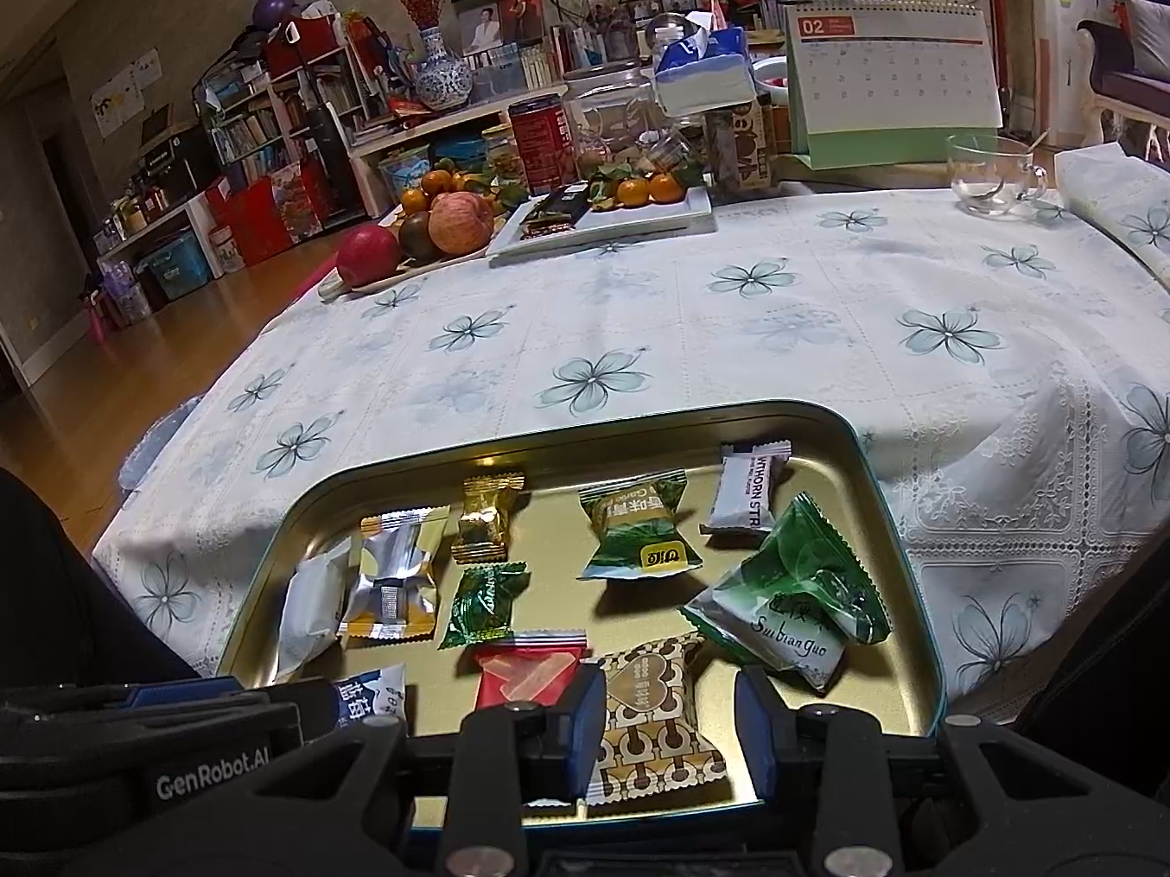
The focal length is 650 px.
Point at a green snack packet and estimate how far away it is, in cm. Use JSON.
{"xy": [487, 588], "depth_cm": 27.7}
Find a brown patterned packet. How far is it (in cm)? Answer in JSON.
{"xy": [656, 748], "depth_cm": 20.8}
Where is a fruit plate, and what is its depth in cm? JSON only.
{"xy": [689, 214], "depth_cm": 60.8}
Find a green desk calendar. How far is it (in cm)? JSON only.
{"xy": [886, 78], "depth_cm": 57.6}
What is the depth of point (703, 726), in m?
0.228
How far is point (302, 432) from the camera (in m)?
0.464
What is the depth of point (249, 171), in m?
2.384
